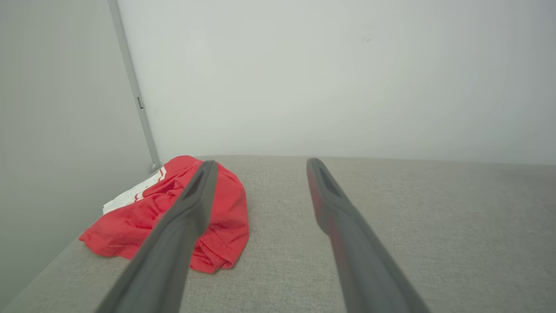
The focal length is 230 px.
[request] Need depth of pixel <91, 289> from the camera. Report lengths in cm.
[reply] Approx. 24.3 centimetres
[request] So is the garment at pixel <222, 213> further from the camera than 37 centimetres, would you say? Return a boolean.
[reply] False
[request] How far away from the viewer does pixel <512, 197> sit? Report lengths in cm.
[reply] Approx. 34.0 centimetres
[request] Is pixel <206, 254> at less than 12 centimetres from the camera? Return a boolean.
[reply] False
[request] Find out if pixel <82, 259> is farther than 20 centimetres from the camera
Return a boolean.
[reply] True
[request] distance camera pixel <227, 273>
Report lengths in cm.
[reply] Approx. 25.0 centimetres
